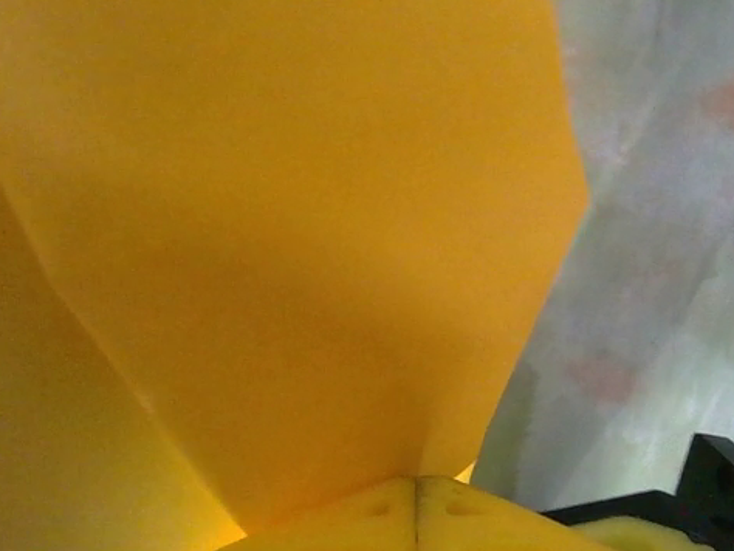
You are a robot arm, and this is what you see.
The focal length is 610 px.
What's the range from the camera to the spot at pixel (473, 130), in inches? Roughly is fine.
Its depth is about 3 inches.
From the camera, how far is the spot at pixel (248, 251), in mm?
Somewhere near 66 millimetres.
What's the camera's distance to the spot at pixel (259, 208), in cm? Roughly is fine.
7 centimetres from the camera.
